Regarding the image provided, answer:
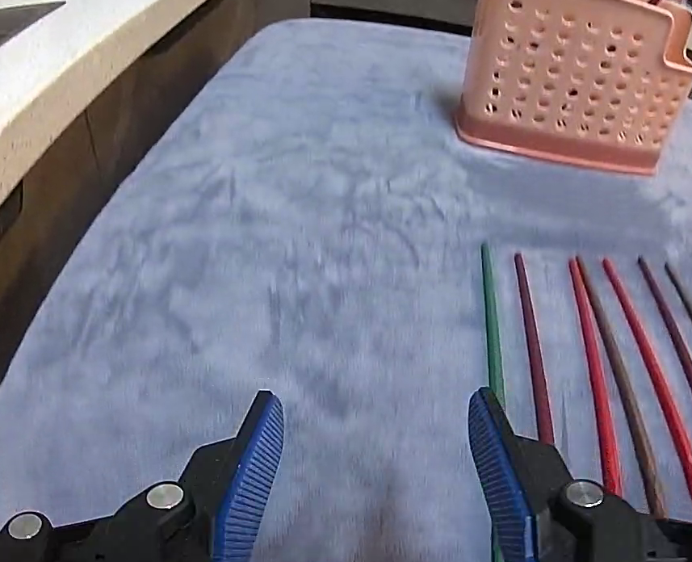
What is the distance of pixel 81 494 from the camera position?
0.18 metres

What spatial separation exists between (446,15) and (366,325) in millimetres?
672

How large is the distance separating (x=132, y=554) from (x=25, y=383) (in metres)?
0.19

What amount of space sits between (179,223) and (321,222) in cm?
8.6

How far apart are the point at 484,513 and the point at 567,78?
29.2 centimetres

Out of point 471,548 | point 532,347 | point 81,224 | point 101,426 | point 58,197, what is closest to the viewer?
point 471,548

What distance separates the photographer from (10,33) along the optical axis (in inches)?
12.95

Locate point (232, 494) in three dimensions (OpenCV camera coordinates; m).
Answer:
(-0.021, 0.038, 0.082)

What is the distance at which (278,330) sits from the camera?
9.50 inches

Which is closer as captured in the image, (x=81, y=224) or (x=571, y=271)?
(x=571, y=271)

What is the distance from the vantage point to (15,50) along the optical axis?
0.30m

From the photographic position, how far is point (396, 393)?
0.22m

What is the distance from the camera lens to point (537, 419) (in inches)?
8.47

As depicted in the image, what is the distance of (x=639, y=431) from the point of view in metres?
0.21

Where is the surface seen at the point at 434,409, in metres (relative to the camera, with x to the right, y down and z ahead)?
(0.040, 0.059, 0.218)

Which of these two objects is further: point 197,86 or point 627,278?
point 197,86

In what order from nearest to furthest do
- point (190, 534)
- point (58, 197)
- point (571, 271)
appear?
1. point (190, 534)
2. point (571, 271)
3. point (58, 197)

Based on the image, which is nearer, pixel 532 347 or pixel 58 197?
pixel 532 347

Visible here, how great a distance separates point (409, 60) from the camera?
46.6 centimetres

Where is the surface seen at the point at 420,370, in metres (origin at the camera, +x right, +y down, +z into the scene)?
(0.035, 0.042, 0.232)

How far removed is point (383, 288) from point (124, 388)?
0.14 meters

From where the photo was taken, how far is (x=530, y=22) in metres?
0.29

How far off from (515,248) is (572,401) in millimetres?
106
